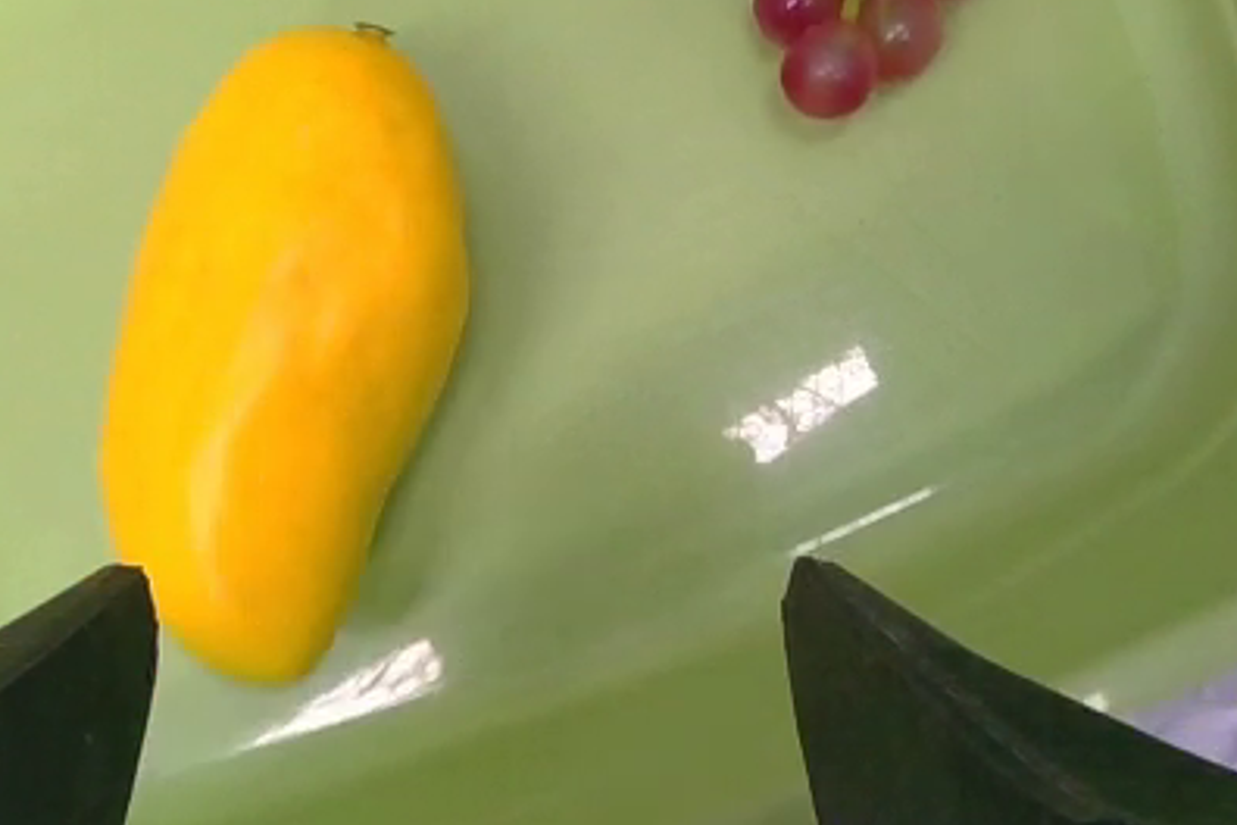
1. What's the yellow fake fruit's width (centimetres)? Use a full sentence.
To grasp the yellow fake fruit, the gripper must open about 6.1 centimeters.
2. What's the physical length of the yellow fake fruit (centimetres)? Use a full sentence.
Lengthwise, the yellow fake fruit comes in at around 11.3 centimeters.
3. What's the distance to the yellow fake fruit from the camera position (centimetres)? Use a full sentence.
From where the picture was taken, the yellow fake fruit is about 21.1 centimeters away.
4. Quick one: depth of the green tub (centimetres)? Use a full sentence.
From the lens, the green tub is about 21.4 centimeters away.
